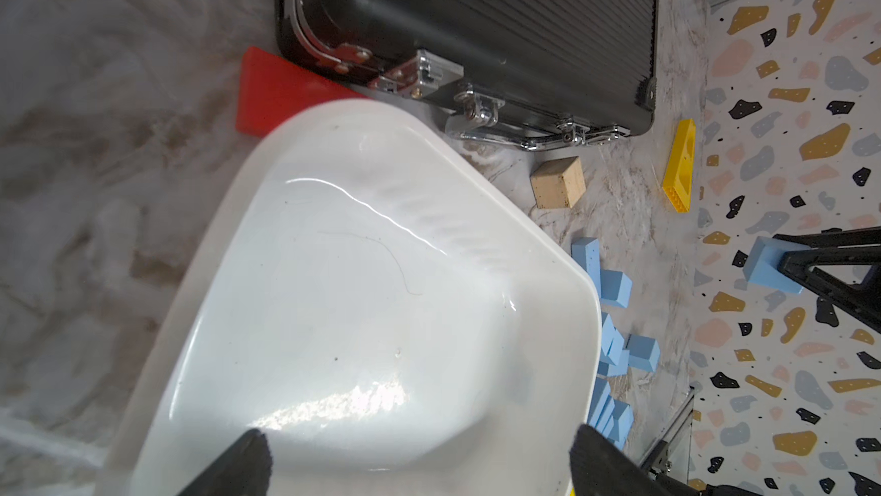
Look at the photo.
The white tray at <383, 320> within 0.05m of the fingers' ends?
nope

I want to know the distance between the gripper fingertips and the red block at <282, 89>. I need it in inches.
5.2

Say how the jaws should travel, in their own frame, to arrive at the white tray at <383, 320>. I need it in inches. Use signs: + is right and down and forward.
-0.8, +1.3, +3.6

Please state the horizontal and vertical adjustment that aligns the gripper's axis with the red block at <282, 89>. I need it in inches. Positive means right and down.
-2.2, -3.1

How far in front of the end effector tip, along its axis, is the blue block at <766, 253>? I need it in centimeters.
17.2

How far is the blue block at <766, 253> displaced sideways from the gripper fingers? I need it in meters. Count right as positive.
+0.271

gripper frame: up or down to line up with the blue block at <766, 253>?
down

